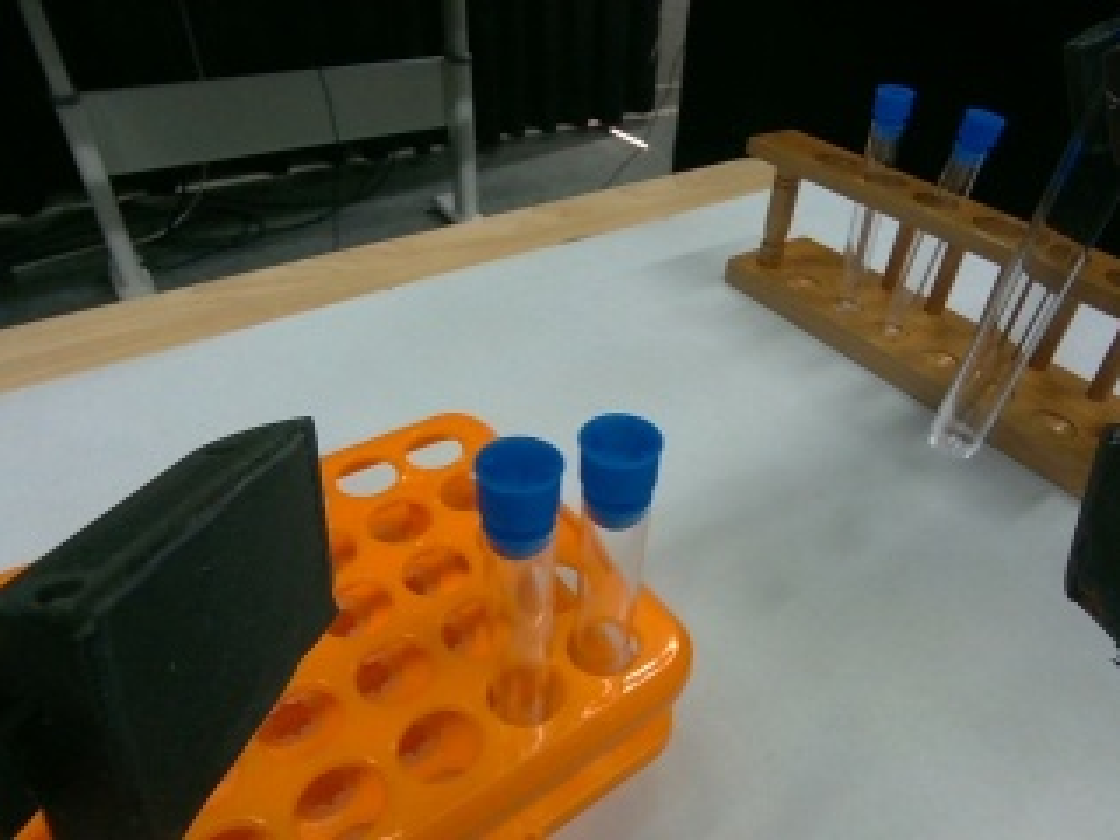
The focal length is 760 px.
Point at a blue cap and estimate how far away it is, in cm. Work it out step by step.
Pixel: (519, 463)
Opposite edges: (519, 439), (519, 558)
Span in pixels = 558 − 439 = 119 px
True span ≈ 2.2 cm
Distance = focal length × true span ÷ span in pixels = 760 × 2.2 ÷ 119 = 14.1 cm
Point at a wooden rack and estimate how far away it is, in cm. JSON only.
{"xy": [1065, 407], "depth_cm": 34.7}
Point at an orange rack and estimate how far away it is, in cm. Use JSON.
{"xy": [383, 757], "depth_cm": 16.3}
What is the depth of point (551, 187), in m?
2.17
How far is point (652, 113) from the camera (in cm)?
271.9
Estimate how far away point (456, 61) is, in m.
1.66
